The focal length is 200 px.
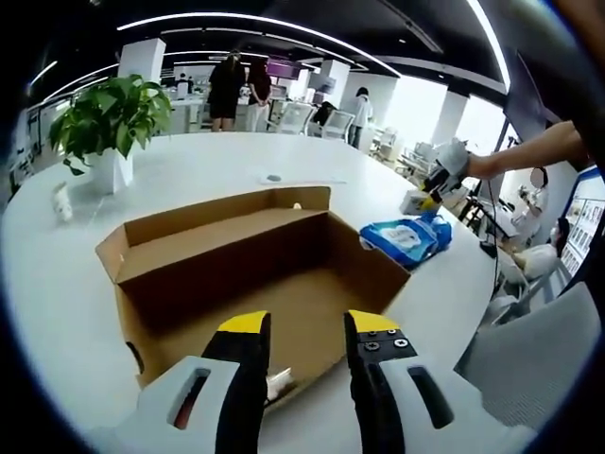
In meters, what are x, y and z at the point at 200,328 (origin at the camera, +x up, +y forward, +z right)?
(-0.124, 0.190, -0.130)

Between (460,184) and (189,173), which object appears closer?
(460,184)

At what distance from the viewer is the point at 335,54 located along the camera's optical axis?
14.276 feet

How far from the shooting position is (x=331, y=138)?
2.996 meters

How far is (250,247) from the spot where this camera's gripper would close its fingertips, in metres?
0.126

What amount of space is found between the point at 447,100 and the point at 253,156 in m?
5.114

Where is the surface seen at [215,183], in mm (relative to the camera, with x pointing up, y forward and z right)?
(104, 458, -239)

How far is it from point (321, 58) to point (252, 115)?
4994 mm

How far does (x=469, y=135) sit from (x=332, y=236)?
16.119 feet

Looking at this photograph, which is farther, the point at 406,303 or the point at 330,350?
the point at 406,303

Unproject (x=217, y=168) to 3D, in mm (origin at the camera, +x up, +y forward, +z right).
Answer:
(166, 527, -270)

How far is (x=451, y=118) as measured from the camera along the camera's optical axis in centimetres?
329.2

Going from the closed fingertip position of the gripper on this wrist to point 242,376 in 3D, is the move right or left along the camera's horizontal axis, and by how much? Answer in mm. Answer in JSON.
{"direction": "left", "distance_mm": 20}

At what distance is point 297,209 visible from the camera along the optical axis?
337mm

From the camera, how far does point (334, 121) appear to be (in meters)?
2.807

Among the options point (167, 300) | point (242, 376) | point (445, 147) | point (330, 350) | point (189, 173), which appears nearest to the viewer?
point (242, 376)

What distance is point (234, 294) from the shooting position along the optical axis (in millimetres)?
242

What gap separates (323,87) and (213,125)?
228.2cm

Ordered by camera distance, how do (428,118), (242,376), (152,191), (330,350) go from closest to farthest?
(242,376) < (330,350) < (152,191) < (428,118)

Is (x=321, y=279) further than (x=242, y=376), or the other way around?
(x=321, y=279)

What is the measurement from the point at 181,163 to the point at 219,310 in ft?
1.704

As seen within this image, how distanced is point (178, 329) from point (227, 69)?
110.83 inches

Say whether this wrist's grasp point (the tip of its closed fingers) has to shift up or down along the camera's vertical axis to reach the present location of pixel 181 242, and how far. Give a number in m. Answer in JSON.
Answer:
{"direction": "up", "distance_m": 0.027}

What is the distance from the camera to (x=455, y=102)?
3.079m

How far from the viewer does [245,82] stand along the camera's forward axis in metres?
2.168

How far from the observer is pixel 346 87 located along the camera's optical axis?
552.1cm

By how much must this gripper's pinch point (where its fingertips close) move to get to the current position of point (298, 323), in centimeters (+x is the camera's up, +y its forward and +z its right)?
(-7.5, 10.7, -1.2)
